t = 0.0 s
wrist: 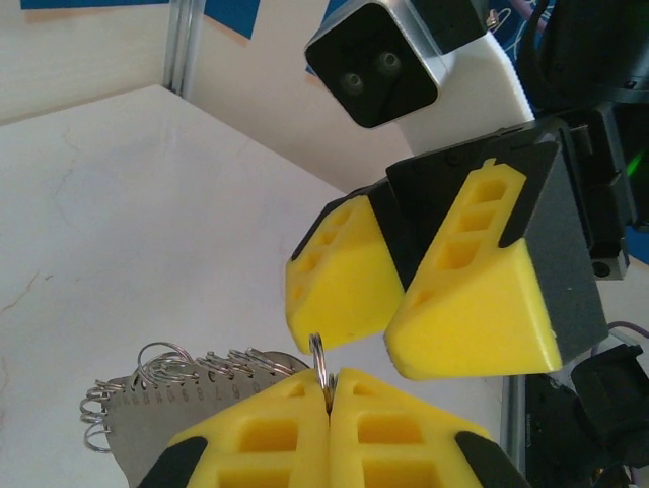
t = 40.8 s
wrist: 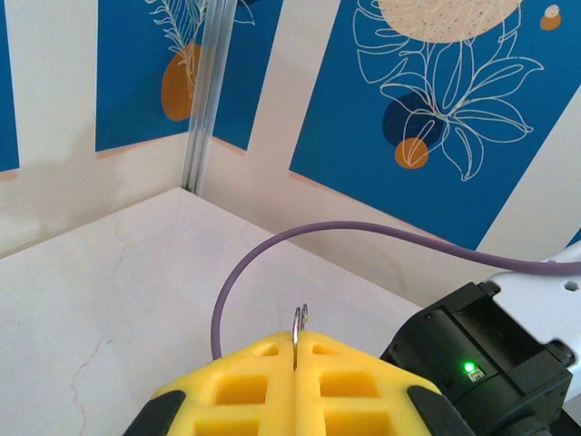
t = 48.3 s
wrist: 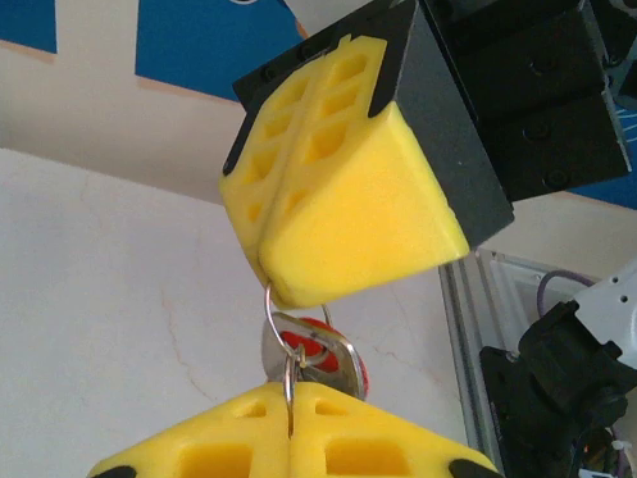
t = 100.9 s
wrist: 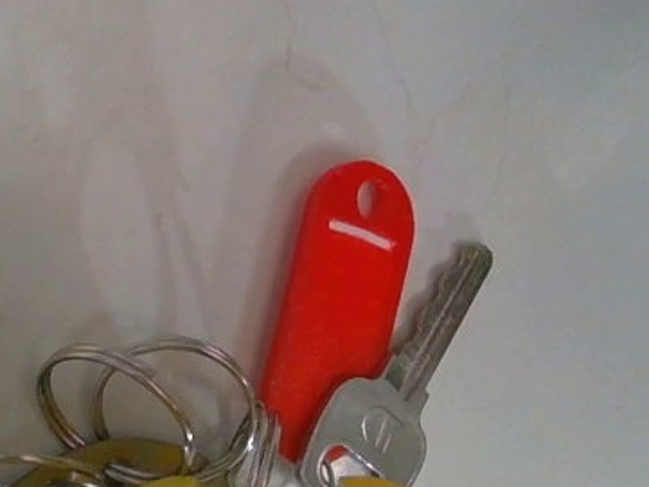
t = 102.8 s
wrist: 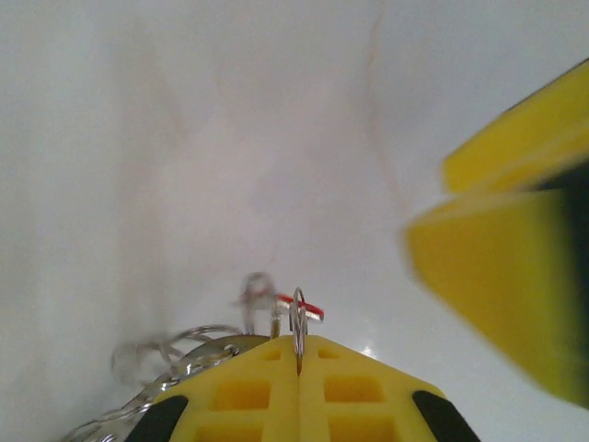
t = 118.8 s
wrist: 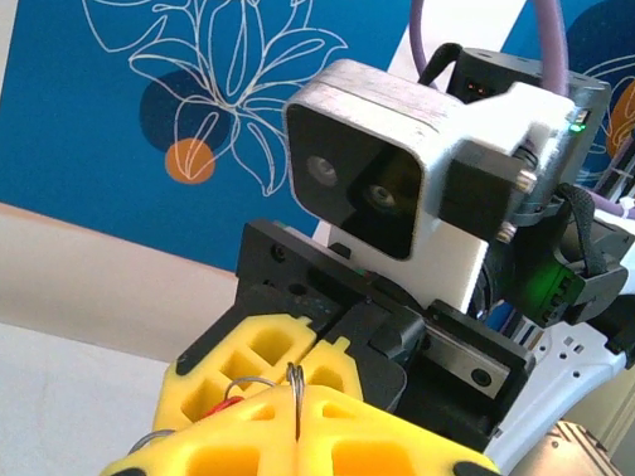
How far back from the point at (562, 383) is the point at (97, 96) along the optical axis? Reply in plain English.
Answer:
by 4.8 inches
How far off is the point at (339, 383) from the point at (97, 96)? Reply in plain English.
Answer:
It's about 21.7 inches.
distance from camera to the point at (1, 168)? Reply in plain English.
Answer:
The point at (1, 168) sits about 23.0 inches away.
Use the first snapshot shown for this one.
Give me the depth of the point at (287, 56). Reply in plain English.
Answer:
I'd estimate 26.3 inches.
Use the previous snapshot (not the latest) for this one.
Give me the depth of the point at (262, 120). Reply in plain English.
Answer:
7.8 inches, roughly.
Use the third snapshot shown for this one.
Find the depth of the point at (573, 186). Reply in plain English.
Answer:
Roughly 5.5 inches.
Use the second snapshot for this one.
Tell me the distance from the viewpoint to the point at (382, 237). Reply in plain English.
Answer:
Depth: 30.1 inches.
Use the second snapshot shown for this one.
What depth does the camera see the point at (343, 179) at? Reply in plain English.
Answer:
29.8 inches or so.
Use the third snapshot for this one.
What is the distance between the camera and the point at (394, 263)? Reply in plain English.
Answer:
Looks like 3.9 inches.
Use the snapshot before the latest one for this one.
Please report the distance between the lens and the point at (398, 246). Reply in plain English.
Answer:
Roughly 8.3 inches from the viewpoint.
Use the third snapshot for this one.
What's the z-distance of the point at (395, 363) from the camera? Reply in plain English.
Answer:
Looks like 21.8 inches.
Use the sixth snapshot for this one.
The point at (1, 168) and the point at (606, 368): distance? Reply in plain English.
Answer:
I get 26.8 inches.
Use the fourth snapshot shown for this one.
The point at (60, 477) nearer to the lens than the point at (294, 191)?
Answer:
Yes.
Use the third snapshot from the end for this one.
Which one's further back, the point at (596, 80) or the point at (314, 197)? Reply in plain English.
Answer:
It would be the point at (596, 80).
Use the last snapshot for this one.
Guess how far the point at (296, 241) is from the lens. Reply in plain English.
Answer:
6.7 inches from the camera.
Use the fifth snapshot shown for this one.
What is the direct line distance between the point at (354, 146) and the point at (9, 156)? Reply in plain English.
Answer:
About 6.7 inches apart.
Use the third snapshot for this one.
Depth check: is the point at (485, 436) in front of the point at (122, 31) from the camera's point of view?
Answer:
Yes.
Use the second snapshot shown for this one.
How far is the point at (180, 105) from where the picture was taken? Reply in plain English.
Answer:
Around 30.1 inches.
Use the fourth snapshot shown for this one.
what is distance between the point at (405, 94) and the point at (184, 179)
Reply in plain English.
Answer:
I get 1.7 inches.
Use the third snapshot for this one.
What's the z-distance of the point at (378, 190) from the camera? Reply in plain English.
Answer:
That's 3.7 inches.
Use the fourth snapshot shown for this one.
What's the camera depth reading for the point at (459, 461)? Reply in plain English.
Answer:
It's about 5.0 inches away.
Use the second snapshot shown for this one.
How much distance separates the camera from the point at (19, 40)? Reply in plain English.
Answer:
Depth: 17.3 inches.
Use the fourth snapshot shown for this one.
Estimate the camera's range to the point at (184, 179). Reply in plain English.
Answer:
Roughly 4.0 inches from the viewpoint.
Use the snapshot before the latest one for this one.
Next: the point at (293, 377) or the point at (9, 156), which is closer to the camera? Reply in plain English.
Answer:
The nearer one is the point at (293, 377).
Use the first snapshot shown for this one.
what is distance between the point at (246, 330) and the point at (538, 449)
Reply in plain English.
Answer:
13.4 inches or so.
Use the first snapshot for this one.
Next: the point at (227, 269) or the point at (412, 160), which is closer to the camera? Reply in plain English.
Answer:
The point at (412, 160) is closest.
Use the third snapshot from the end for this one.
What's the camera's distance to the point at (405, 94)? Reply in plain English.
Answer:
The camera is 4.8 inches from the point at (405, 94).
